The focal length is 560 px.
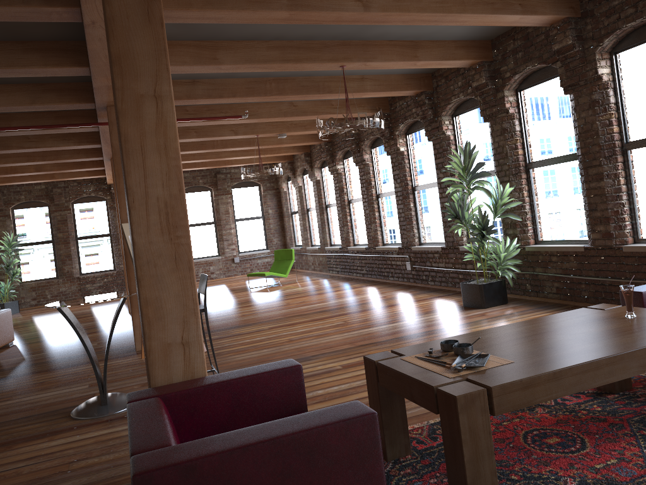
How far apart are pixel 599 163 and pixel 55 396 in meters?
5.92

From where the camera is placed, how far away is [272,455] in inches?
74.6

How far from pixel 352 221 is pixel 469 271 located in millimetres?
4578

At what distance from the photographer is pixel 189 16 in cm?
459

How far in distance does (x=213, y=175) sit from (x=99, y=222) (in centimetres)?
345

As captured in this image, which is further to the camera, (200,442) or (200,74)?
(200,74)

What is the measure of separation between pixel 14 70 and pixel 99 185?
10.6 meters

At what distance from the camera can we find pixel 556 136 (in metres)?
6.72

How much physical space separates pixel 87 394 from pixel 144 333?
2.86m

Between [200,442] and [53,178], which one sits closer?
[200,442]

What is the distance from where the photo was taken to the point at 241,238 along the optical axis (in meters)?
17.0

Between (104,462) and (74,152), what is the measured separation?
8651 millimetres

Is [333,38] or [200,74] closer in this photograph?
[333,38]

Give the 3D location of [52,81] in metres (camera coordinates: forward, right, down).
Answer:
(6.73, -3.26, -1.62)

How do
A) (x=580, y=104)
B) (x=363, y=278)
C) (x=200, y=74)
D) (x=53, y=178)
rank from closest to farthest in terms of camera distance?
(x=580, y=104)
(x=200, y=74)
(x=363, y=278)
(x=53, y=178)

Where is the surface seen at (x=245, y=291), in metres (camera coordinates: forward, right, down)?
(12.45, -1.72, 1.66)

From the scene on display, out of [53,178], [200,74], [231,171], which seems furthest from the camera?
[231,171]

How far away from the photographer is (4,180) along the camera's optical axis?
42.7ft

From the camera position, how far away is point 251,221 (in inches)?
674

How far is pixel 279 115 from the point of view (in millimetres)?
9290

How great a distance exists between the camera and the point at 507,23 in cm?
580

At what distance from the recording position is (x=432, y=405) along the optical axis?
95.0 inches

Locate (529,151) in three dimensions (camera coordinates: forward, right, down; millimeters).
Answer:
(7161, 2648, -829)
